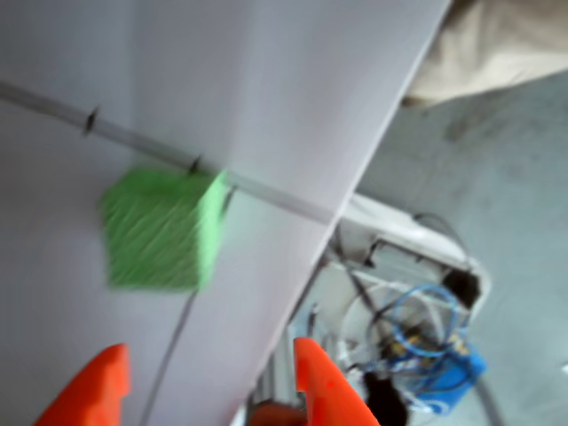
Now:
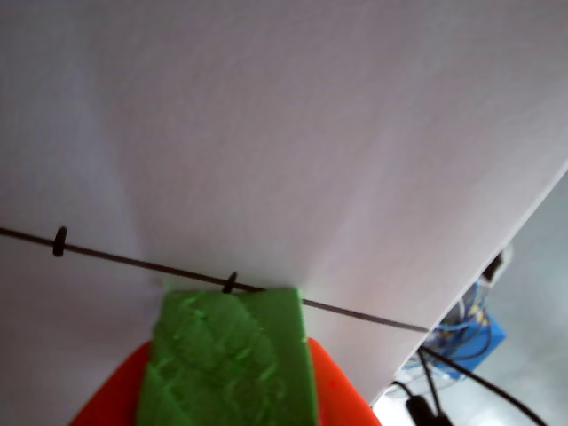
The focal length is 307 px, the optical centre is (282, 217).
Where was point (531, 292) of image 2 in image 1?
[517, 332]
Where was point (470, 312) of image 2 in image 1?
[450, 340]
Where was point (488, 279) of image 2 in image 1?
[467, 306]
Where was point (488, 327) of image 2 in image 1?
[467, 357]
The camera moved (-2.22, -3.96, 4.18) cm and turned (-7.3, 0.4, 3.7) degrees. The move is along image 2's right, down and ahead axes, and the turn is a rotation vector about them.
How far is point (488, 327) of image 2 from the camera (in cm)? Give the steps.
Same point in image 1: (467, 357)
Lens distortion: small
With the camera's turn undone = (467, 357) rotated by (7.3, -0.4, -3.7) degrees = (463, 300)
Parallax in y = 300 - 327 = -27 px
Pixels from centre = 300 - 217 = 83 px
Depth = (focal length * move down - pixels from centre * move ahead) / parallax = (307 * (-3.96) - 83 * 4.18) / (-27) = (-1215.72 - 346.94) / (-27) = -1562.66 / (-27) = 57.9 cm
